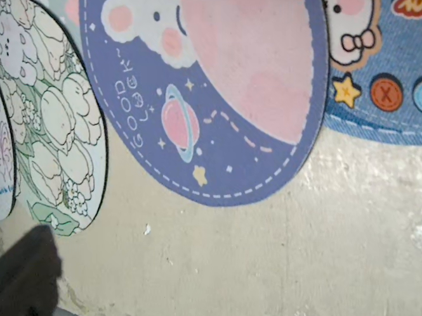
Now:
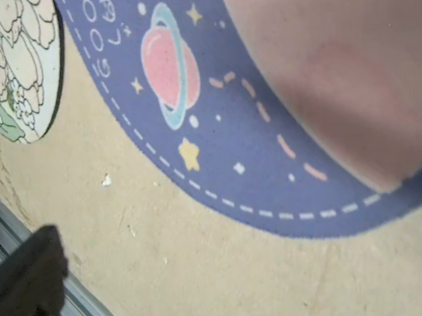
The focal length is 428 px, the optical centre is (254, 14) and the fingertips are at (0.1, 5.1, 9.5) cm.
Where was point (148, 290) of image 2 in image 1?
[188, 306]
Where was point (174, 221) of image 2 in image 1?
[198, 233]
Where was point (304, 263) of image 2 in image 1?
[275, 215]
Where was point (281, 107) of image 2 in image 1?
[242, 119]
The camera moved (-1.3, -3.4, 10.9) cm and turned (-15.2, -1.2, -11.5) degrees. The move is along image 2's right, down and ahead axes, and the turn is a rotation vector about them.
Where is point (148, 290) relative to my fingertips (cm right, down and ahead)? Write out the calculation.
Match in image 1: (188, 306)
Lens distortion: small
Corrected for the turn = (188, 306) rotated by (15.2, 1.2, 11.5) degrees = (165, 147)
Shift in y = 147 - 290 = -143 px
Pixels from centre = 147 - 14 = 133 px
Depth = (focal length * move down - pixels from centre * move ahead) / shift = (428 * (-3.4) - 133 * 10.9) / (-143) = (-1455.2 - 1449.7) / (-143) = -2904.9 / (-143) = 20.3 cm
Right of the camera ~ -5.0 cm
Down from the camera ~ 12.3 cm
From the fingertips = (right, down, depth) - fingertips = (-5.0, 12.3, 20.3) - (0.1, 5.1, 9.5) = (-5.1, 7.2, 10.8) cm
If I closed now, would that point be between the fingertips? no
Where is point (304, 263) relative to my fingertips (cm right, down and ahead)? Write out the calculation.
Match in image 1: (275, 215)
Lens distortion: small
Corrected for the turn = (275, 215) rotated by (15.2, 1.2, 11.5) degrees = (255, 91)
Shift in y = 91 - 263 = -172 px
Pixels from centre = 91 - 14 = 77 px
Depth = (focal length * move down - pixels from centre * move ahead) / shift = (428 * (-3.4) - 77 * 10.9) / (-172) = (-1455.2 - 839.3) / (-172) = -2294.5 / (-172) = 13.3 cm
Right of the camera ~ 1.6 cm
Down from the camera ~ 7.2 cm
From the fingertips = (right, down, depth) - fingertips = (1.6, 7.2, 13.3) - (0.1, 5.1, 9.5) = (1.5, 2.1, 3.8) cm
If I closed now, would that point be between the fingertips? no
